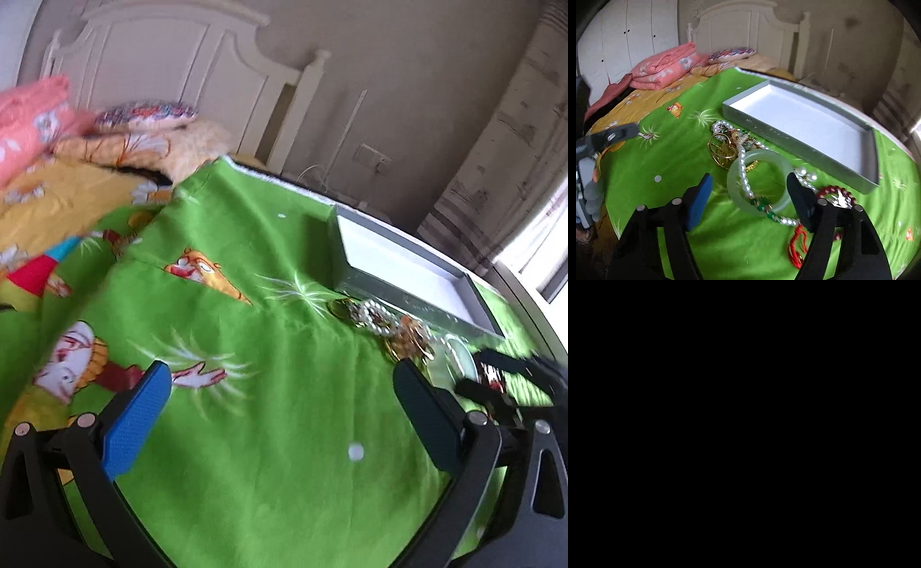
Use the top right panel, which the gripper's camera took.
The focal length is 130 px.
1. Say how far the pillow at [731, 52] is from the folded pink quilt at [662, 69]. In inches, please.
20.5 in
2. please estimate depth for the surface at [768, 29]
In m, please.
0.778 m
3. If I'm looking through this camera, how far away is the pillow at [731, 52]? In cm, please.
78.2 cm
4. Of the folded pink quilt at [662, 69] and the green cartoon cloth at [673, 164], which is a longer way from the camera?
the folded pink quilt
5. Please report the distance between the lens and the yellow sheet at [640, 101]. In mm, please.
669 mm
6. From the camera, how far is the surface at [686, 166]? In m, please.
0.169 m
